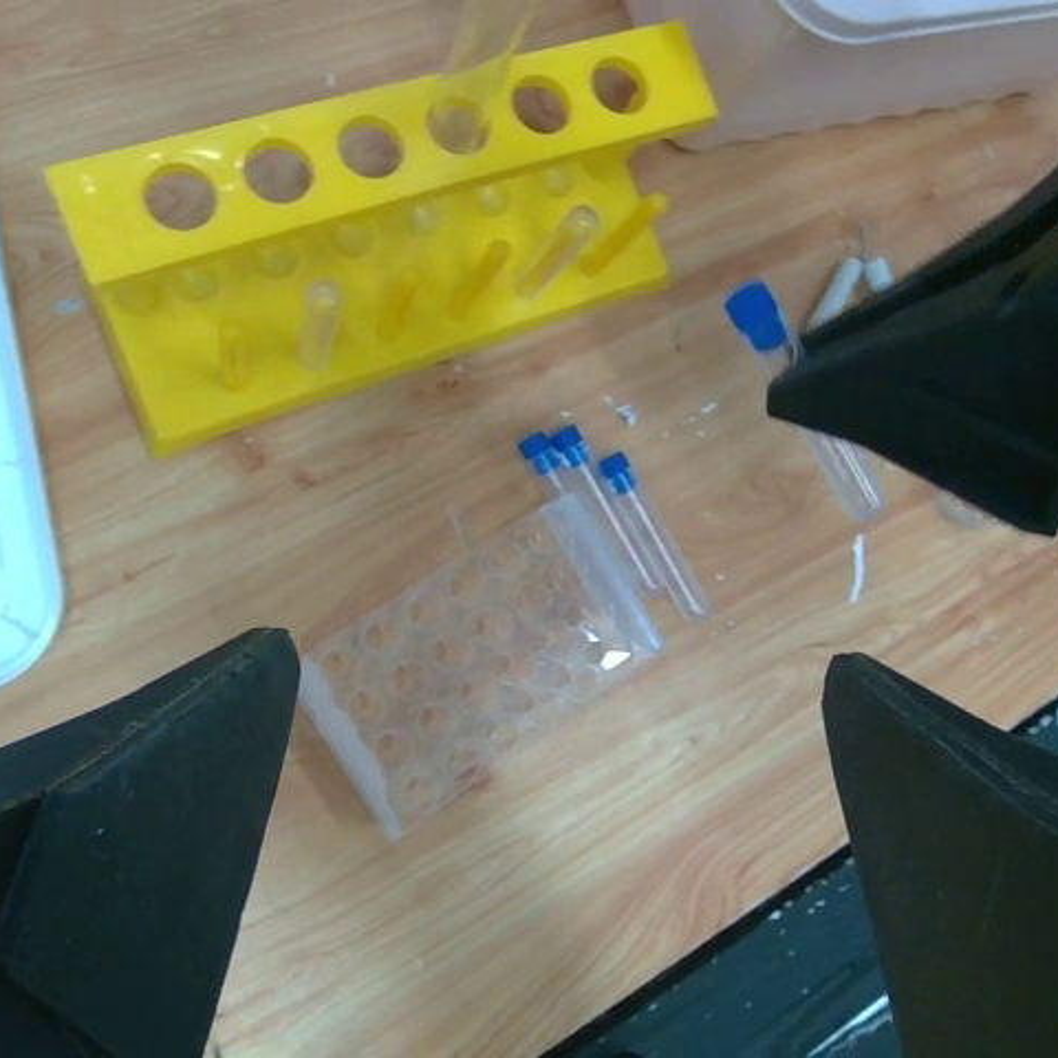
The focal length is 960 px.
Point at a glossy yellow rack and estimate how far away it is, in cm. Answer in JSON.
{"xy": [265, 336], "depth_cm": 37.4}
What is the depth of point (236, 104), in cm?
39.2
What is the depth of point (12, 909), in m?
0.07
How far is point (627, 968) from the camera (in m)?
0.41
